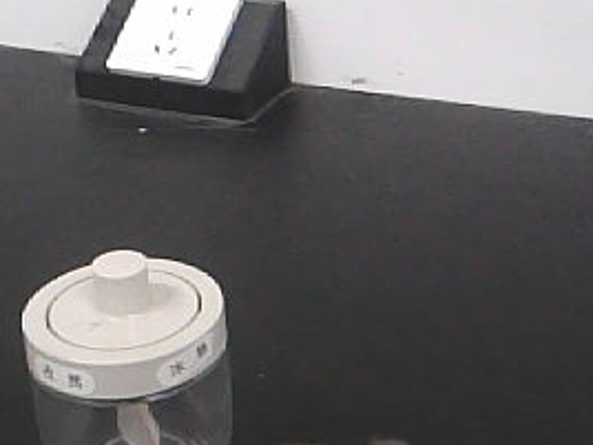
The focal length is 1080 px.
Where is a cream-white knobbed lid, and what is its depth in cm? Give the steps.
Pixel: (127, 326)
Edge pixels: (23, 325), (224, 325)
Size in the image = 224 - 23 = 201 px
Real size: about 7.9 cm
Depth = focal length * real size / size in the image = 1080 * 7.9 / 201 = 42.4 cm
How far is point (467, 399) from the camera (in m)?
0.51
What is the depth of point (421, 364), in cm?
54.1
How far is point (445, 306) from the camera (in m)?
0.59
